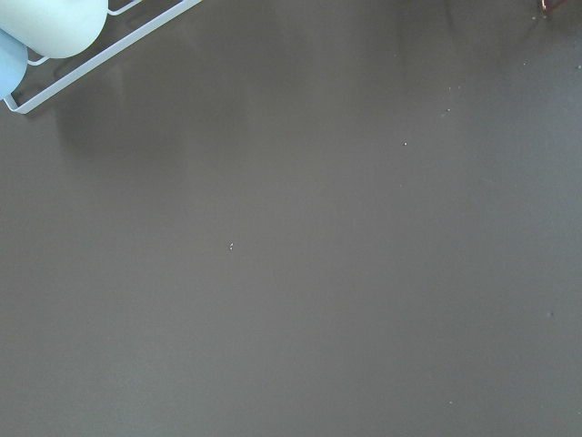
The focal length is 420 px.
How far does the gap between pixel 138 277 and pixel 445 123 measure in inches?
12.72

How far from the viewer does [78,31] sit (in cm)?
30.1

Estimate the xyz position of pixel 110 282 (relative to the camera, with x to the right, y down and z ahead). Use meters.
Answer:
(-0.177, 0.060, 0.413)

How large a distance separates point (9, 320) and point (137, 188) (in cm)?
18.8

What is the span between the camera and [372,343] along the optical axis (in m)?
0.40

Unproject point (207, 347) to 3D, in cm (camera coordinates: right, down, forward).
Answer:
(-8.1, 12.3, 41.1)

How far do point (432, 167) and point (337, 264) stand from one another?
0.409 ft

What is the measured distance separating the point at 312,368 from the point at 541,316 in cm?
21.9

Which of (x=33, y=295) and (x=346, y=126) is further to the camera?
(x=33, y=295)

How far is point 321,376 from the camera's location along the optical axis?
404 mm

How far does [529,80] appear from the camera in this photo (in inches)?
14.98

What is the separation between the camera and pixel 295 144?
1.290 ft

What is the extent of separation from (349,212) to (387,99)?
0.11 m

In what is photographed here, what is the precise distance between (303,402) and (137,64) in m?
0.36

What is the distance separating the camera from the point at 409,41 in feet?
1.26

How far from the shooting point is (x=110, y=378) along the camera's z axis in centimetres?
41.9

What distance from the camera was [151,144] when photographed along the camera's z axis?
1.319 feet

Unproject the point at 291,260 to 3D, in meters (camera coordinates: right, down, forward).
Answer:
(0.000, 0.037, 0.398)

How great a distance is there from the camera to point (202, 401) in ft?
1.36
